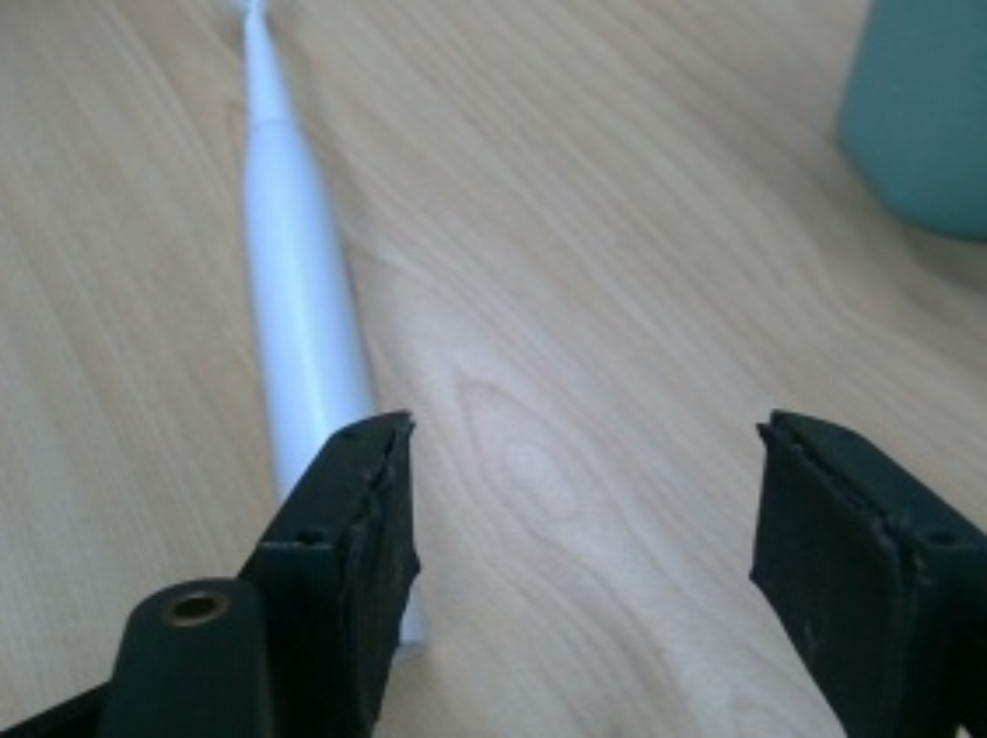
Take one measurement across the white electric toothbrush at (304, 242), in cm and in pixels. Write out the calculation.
Real size: about 2.2 cm
Opposite edges: (250, 249), (337, 239)
Apparent size = sqrt((337 - 250)^2 + (249 - 239)^2) = 88 px
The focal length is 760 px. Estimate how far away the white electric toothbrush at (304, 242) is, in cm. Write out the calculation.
Depth = focal length * real size / apparent size = 760 * 2.2 / 88 = 19.0 cm
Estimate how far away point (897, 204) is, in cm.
20.6
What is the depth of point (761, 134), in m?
0.224
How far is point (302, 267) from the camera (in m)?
0.186
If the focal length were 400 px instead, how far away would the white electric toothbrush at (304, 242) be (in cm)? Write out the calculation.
Depth = focal length * real size / apparent size = 400 * 2.2 / 88 = 10.0 cm
